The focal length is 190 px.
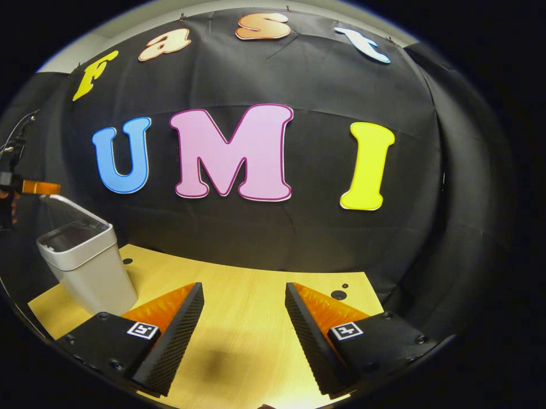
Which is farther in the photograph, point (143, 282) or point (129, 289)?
point (143, 282)

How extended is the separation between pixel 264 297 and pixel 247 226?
0.835 feet

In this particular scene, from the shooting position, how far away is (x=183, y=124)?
42.5cm

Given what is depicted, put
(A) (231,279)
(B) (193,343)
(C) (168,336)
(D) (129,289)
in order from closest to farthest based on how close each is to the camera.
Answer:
1. (C) (168,336)
2. (B) (193,343)
3. (D) (129,289)
4. (A) (231,279)

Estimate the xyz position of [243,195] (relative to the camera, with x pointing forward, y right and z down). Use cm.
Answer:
(50.3, -8.1, -3.0)

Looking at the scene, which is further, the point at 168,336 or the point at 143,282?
the point at 143,282

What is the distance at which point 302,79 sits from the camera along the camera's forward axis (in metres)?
0.387

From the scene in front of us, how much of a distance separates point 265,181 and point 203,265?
41.7cm

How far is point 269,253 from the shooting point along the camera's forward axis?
593mm

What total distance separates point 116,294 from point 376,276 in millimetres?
925

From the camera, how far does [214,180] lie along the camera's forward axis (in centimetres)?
48.8

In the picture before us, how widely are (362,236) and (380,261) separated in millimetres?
188

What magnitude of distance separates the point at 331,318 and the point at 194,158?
1.672 feet

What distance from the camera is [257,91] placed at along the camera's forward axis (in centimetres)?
39.9

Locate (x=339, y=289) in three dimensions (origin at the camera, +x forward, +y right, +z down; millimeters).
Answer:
(528, 238, 321)

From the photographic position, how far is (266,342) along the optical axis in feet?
1.028

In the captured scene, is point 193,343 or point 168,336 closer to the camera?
point 168,336

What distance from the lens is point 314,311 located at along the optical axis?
0.320 feet

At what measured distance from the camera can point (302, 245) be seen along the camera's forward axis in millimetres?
575

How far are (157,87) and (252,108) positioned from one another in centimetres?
34.4

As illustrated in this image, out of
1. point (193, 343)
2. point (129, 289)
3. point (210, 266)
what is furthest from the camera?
point (210, 266)

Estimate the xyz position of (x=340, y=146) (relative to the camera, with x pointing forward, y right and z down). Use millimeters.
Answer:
(450, 190, -175)

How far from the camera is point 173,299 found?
10.0 cm
